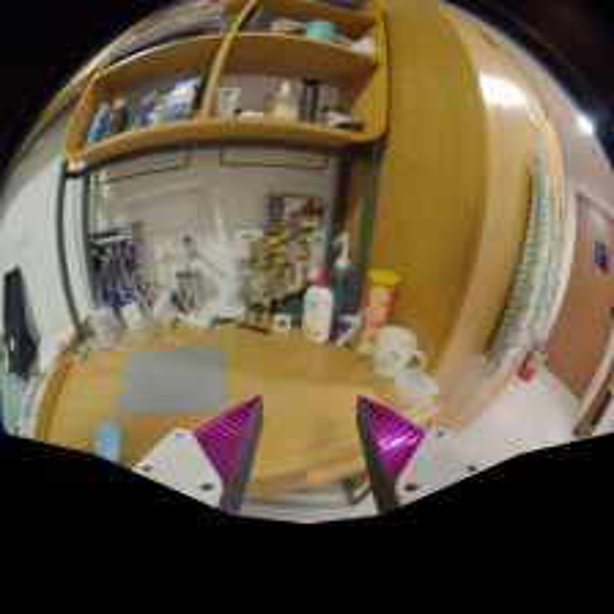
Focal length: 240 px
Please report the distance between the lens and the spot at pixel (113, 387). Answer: about 385 millimetres
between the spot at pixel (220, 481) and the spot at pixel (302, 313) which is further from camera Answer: the spot at pixel (302, 313)
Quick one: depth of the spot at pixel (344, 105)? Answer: about 567 millimetres
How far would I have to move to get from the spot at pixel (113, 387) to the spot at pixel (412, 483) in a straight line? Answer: about 595 millimetres
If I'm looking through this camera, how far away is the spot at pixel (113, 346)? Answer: about 501 millimetres
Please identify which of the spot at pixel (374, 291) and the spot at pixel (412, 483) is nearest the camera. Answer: the spot at pixel (412, 483)
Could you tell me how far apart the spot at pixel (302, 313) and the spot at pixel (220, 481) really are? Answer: about 654 millimetres
